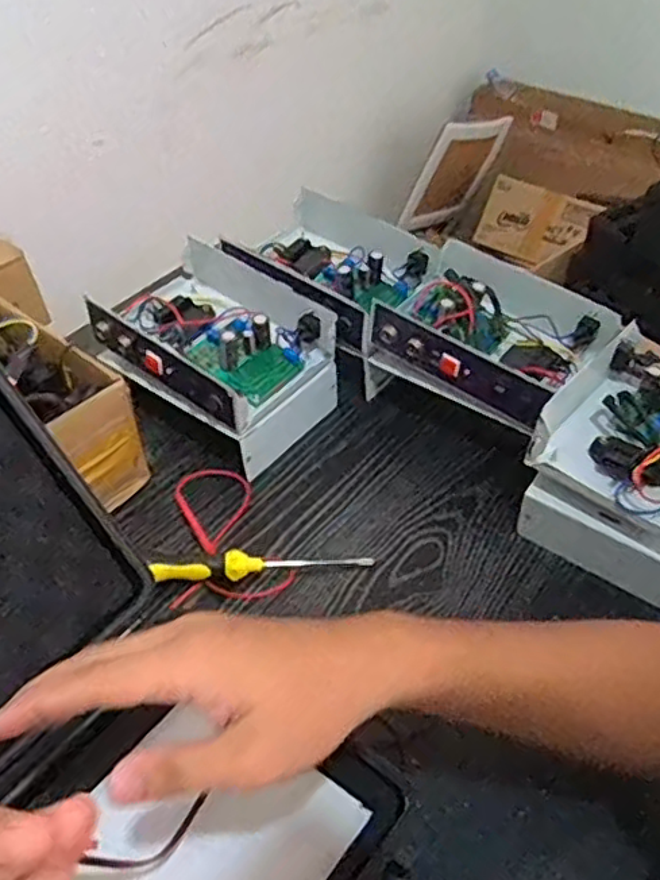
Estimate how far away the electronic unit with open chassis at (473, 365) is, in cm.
75.8
